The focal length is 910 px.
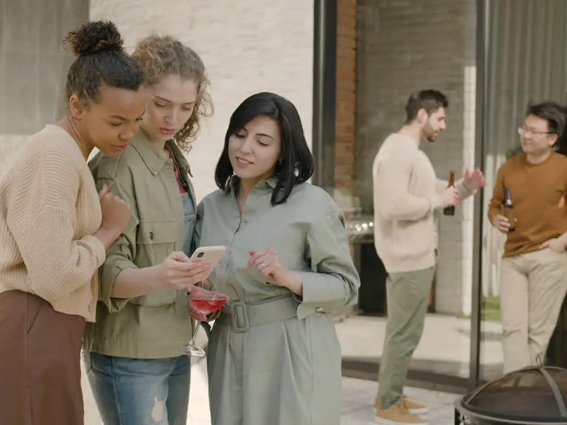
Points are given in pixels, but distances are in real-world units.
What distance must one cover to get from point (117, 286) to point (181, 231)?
0.89 feet

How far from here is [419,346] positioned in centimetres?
589

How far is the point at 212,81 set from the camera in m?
6.82

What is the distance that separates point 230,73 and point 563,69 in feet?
8.04

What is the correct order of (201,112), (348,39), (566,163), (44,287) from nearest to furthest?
1. (44,287)
2. (201,112)
3. (566,163)
4. (348,39)

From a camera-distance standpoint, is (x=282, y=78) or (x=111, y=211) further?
(x=282, y=78)

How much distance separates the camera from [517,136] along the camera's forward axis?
5.41 meters

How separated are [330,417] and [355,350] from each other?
12.4ft

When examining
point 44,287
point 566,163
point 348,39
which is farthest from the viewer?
point 348,39

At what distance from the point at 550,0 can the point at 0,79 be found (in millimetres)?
4012

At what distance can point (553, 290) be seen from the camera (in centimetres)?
516

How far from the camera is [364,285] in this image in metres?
6.11

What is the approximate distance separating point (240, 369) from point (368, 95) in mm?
3915

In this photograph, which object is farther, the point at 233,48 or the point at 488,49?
the point at 233,48

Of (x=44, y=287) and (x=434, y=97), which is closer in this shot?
(x=44, y=287)

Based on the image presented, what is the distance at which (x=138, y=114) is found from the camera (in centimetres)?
208

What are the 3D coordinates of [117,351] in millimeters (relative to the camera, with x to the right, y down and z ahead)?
(-405, 340, 2226)

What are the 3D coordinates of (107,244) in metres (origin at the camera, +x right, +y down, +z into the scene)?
(-0.40, 0.07, 2.08)

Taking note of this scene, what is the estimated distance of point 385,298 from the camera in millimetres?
6045

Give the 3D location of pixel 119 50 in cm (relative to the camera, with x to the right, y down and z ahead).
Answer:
(-38, -38, 212)

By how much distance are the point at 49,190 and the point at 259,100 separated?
73cm

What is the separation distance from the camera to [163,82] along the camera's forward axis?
2308mm

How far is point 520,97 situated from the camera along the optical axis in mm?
5422
